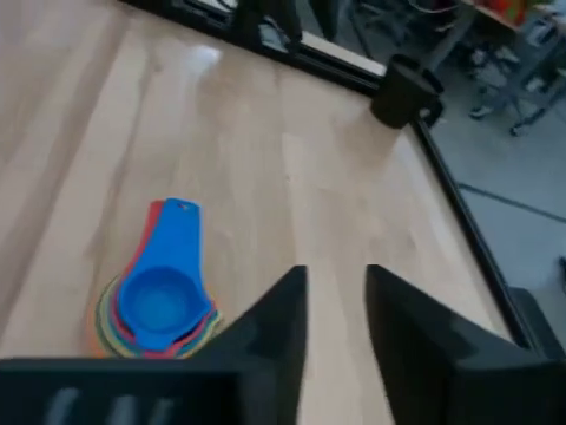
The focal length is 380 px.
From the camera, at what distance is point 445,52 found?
137.92 inches

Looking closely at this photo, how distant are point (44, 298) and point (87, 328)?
3.9 cm

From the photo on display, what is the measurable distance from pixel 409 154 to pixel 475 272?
0.782 ft

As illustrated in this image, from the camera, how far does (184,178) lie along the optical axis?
1.370ft

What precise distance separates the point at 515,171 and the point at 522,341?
10.004 feet

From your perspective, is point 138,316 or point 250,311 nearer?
point 250,311

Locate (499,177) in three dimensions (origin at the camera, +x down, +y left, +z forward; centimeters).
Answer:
(-26.1, -162.4, 279.8)

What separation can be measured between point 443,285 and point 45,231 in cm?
43.8

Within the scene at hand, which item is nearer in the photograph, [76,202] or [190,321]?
[190,321]

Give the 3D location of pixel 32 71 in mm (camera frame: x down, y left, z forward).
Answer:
(-154, 273, 427)

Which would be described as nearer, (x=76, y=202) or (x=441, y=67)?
(x=76, y=202)

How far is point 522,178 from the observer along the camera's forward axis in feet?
9.75

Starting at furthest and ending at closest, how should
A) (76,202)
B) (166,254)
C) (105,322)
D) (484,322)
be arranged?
(484,322) > (76,202) > (166,254) > (105,322)

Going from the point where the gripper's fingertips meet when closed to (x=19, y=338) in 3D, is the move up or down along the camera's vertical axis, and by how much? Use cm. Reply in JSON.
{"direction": "down", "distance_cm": 6.6}

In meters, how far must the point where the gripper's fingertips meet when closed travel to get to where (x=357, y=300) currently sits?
0.31

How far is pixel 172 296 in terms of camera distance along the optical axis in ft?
0.83

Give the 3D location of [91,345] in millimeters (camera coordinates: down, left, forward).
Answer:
(95, 137, 277)

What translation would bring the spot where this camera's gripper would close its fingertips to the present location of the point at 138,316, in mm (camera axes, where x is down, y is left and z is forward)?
(45, 103, 128)

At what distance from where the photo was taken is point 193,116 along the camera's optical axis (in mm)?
490

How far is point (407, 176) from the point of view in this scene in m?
0.62

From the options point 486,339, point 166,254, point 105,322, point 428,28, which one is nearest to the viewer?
point 486,339

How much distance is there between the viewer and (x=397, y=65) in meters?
0.68

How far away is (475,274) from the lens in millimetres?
524

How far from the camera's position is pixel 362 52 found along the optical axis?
125.80 inches

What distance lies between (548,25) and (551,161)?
1.21m

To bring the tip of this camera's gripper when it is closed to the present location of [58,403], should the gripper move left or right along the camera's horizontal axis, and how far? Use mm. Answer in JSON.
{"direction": "left", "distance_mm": 36}
